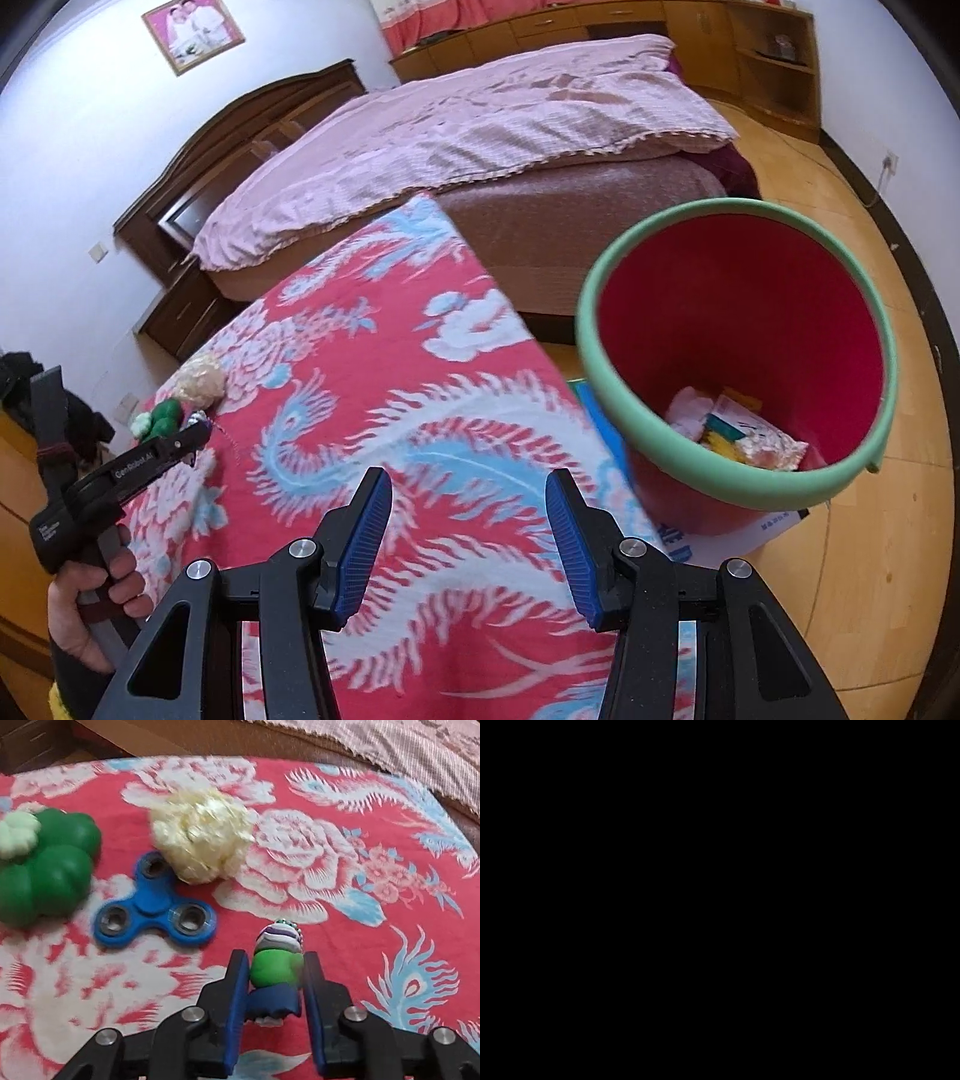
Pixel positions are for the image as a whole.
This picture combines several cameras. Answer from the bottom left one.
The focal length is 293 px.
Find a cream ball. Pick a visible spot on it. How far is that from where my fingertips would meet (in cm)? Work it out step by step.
Where the fingertips would meet: pixel (278, 960), depth ~ 13.1 cm
Cream ball: pixel (204, 833), depth ~ 14.8 cm
Forward = object depth - fingertip depth = 14.8 - 13.1 = 1.7 cm
Right of the fingertips ~ -3.9 cm
Down from the fingertips ~ -6.1 cm
Total distance = sqrt(forward**2 + right**2 + down**2) = sqrt(1.7**2 + (-3.9)**2 + (-6.1)**2) = 7.4 cm
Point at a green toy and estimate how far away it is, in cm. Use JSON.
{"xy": [42, 866], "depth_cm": 13.0}
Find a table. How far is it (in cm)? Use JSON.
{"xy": [376, 930], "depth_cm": 18.6}
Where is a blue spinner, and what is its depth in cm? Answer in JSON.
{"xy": [156, 912], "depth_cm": 15.0}
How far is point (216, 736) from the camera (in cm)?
70.9
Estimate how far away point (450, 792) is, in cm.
54.8
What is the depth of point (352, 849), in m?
0.23
